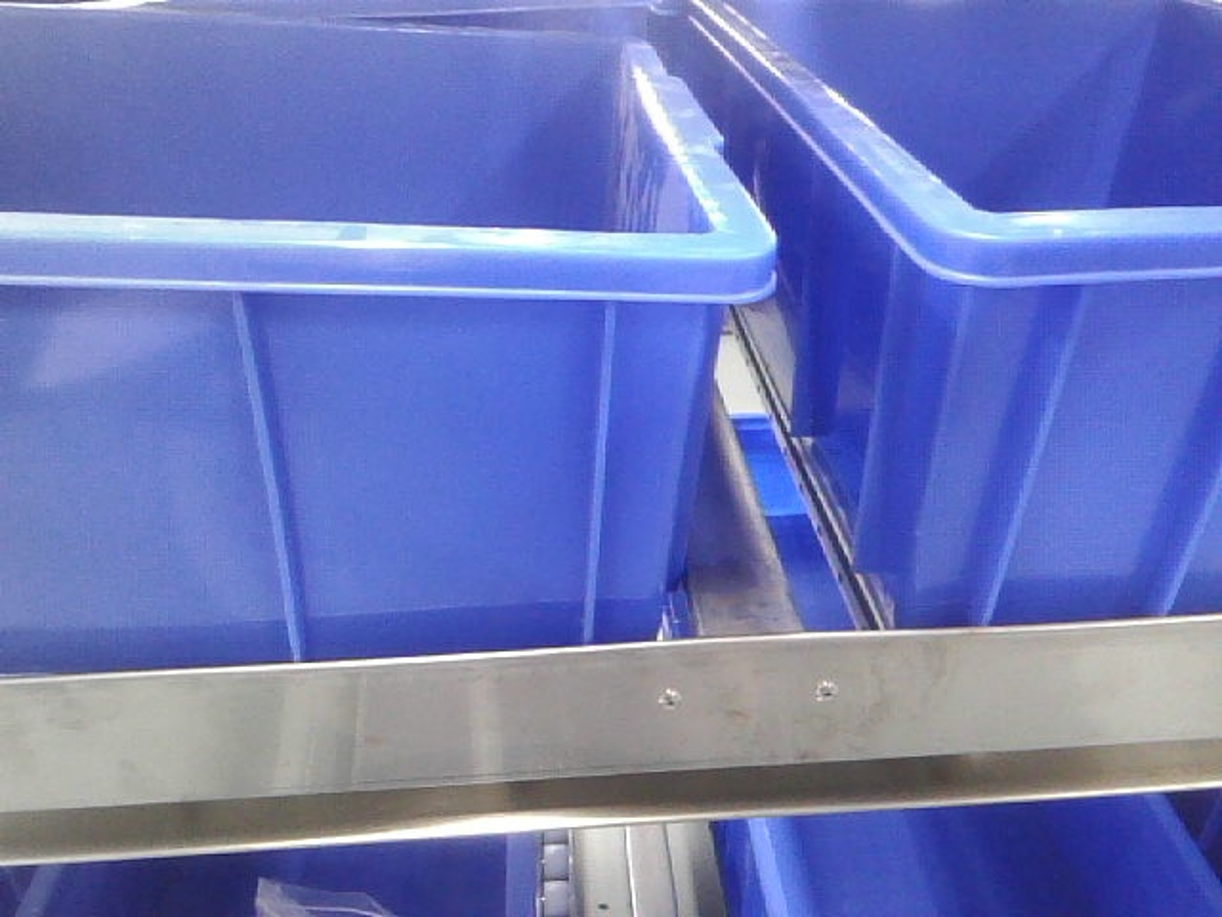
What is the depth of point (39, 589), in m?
0.306
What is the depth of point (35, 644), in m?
0.323
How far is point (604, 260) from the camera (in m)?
0.251
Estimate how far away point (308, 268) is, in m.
0.242
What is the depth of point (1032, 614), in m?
0.352
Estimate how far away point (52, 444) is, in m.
0.278
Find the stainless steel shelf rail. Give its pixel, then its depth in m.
(220, 757), 0.343 m
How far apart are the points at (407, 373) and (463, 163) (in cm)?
32.6
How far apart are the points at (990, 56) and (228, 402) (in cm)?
62.3
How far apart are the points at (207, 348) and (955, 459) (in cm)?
23.5
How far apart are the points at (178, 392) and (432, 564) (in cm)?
9.7
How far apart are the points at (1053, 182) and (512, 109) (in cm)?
43.7
